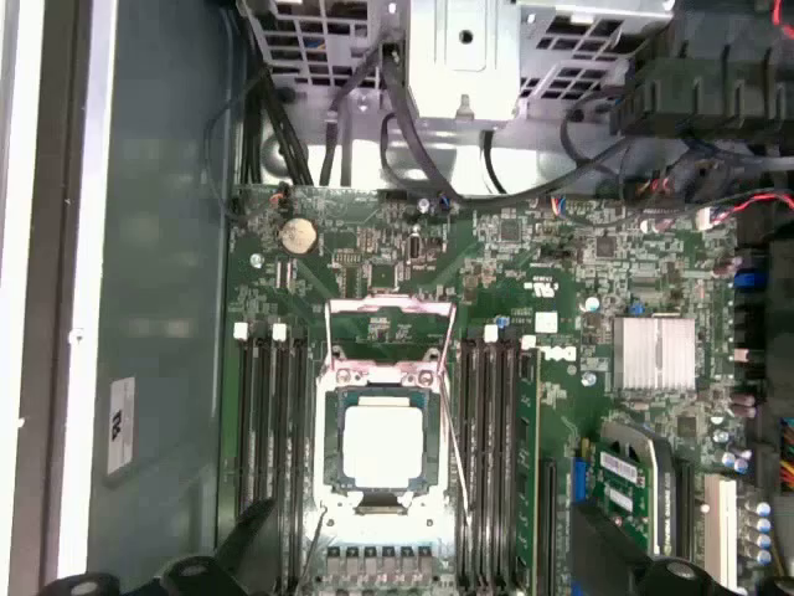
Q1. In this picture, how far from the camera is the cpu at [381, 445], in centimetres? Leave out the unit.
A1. 26.5

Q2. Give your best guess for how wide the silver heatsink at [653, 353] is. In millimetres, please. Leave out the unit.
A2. 47

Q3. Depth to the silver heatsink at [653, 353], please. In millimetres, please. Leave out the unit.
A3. 282

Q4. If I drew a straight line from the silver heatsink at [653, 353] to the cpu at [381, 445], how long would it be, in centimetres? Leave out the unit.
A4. 16.4

